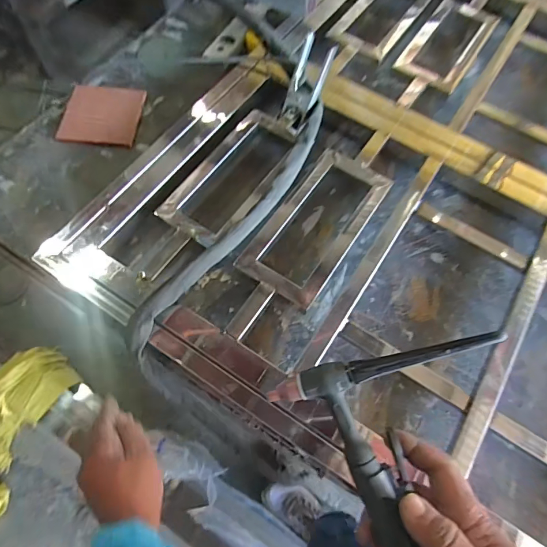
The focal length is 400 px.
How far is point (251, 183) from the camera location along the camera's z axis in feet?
2.258

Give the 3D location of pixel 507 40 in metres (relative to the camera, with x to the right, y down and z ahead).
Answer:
(0.479, -0.478, 0.818)

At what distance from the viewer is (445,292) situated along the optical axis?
63.3cm

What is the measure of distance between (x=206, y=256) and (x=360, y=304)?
247 mm

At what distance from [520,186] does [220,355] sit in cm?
56.3

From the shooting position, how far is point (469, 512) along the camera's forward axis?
10.61 inches

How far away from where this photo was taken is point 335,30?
0.799 meters

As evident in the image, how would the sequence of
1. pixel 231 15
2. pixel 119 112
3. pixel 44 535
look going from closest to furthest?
pixel 119 112 < pixel 231 15 < pixel 44 535

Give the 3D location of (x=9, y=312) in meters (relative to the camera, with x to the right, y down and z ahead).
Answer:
(-0.850, 0.125, 1.286)

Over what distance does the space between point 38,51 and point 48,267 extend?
1417 millimetres

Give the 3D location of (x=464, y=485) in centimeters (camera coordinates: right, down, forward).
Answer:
(13.6, 15.1, 28.4)

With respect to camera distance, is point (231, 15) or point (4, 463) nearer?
point (231, 15)

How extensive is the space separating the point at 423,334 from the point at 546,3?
0.782 m

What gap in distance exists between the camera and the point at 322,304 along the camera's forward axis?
2.018 feet

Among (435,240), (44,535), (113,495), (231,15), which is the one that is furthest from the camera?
(44,535)

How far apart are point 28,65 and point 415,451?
194.2 centimetres

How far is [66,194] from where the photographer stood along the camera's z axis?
67.9 cm

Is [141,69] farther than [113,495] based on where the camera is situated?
Yes

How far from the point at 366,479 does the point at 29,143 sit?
75.4cm

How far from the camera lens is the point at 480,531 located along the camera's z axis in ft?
0.854

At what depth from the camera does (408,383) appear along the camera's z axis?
0.567 meters

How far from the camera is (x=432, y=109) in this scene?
774mm

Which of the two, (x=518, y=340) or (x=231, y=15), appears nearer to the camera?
(x=518, y=340)
